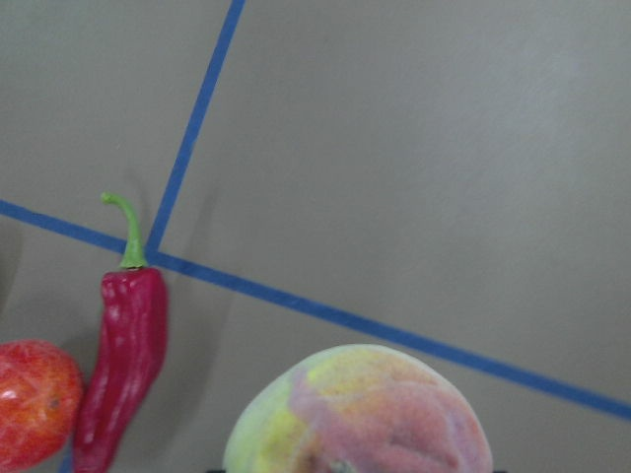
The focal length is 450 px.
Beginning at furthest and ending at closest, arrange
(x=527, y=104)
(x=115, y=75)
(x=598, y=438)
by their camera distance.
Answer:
(x=115, y=75) → (x=527, y=104) → (x=598, y=438)

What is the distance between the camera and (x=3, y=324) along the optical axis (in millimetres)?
328

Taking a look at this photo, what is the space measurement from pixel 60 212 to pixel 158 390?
15.1cm

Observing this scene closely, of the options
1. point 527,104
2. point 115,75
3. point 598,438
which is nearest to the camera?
point 598,438

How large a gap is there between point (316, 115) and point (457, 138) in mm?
104

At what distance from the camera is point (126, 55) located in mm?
357

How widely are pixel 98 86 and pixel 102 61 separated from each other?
0.021 meters

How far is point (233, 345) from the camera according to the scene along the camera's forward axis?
0.317 meters

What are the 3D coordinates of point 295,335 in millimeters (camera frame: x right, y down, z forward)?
(-14, 70, 315)

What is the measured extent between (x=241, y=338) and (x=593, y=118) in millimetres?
295

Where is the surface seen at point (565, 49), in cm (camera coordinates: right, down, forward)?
(18.4, -13.6, 33.4)

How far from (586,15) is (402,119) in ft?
0.520

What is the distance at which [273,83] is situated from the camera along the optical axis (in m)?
0.345

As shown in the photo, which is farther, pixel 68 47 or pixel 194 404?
pixel 68 47

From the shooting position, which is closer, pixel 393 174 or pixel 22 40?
pixel 393 174

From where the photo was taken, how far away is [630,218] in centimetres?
31.2

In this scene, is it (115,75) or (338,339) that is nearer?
(338,339)

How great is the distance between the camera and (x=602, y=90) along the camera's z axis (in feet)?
1.073

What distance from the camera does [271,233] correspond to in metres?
0.327

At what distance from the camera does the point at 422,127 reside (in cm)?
33.2

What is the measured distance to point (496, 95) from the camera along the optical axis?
0.332m

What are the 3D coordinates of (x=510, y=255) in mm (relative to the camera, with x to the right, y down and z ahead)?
(134, 14, 314)

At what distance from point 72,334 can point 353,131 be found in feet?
0.819
